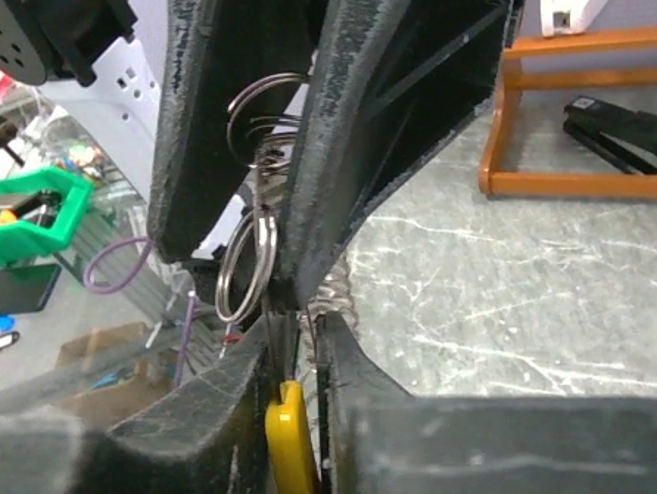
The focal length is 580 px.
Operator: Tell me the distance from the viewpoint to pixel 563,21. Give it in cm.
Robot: 51.1
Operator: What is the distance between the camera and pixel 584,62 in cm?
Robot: 67.8
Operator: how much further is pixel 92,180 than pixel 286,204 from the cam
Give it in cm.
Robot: 84.0
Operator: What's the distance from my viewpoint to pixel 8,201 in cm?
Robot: 89.7
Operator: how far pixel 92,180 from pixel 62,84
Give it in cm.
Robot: 59.9
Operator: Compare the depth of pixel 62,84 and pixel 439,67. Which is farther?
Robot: pixel 62,84
